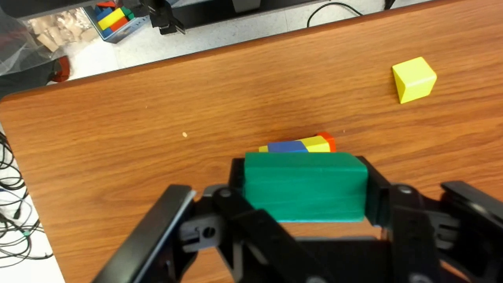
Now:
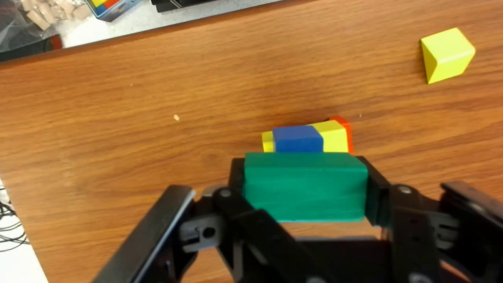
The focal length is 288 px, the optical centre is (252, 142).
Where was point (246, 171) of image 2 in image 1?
on the gripper
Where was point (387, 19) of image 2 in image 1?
[363, 50]
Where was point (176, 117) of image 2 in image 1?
[184, 134]
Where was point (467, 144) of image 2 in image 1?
[437, 154]
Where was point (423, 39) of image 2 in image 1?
[394, 66]
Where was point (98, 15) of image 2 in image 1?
[105, 38]
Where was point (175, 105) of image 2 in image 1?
[183, 124]
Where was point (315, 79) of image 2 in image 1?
[304, 100]
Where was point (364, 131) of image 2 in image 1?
[348, 144]
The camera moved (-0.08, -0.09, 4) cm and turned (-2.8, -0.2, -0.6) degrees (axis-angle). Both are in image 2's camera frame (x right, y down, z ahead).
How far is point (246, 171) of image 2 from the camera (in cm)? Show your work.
Match in image 1: it moves with the camera, so can't triangulate
Estimated depth ≈ 14.4 cm
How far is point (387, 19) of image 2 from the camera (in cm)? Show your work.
Match in image 1: (363, 50)
Lens distortion: small
With the camera's turn undone = (363, 50) rotated by (2.8, 0.2, 0.6) degrees = (367, 35)
Shift in x = 367 − 387 = -20 px
Pixels from centre = 367 − 252 = 115 px
Depth = (focal length × move right − pixels from centre × move ahead) / shift = (288 × (-0.08) − 115 × 4) / (-20) = (-23.04 − 460) / (-20) = -483.04 / (-20) = 24.2 cm
